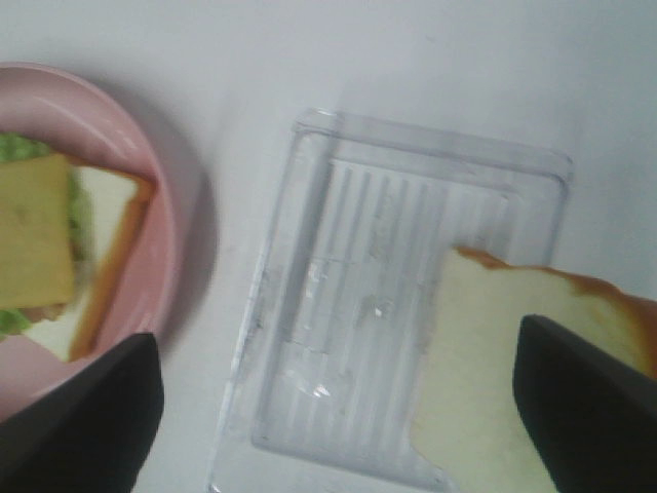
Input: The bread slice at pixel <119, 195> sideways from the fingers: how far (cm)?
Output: 11.0 cm left, approximately.
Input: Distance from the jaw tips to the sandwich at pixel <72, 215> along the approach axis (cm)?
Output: 16.5 cm more.
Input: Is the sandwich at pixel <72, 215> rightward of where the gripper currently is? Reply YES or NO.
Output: NO
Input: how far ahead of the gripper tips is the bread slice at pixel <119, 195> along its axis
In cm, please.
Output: 16.8 cm from the fingertips.
